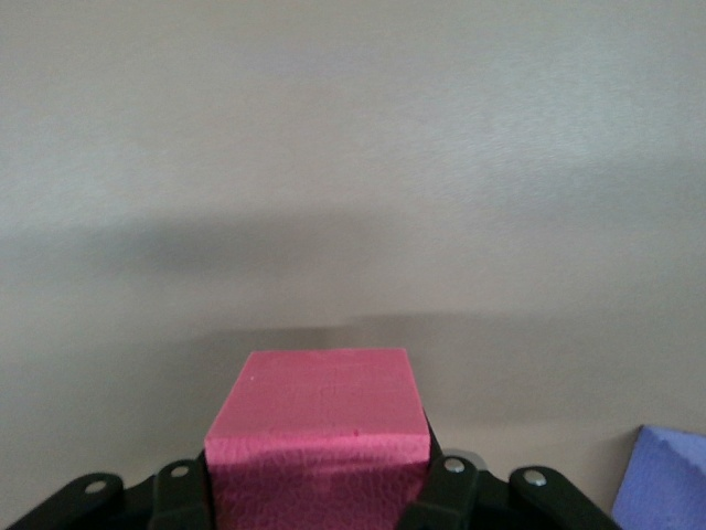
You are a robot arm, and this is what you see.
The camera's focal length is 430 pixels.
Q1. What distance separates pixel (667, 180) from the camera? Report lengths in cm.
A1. 21.1 centimeters

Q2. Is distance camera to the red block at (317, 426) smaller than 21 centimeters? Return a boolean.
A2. true

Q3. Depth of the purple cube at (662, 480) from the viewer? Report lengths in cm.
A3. 20.9 centimeters

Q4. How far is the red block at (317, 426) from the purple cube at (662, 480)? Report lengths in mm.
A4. 200 millimeters

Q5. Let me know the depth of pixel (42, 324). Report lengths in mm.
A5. 225 millimeters

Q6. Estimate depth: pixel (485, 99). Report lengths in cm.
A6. 20.4 centimeters

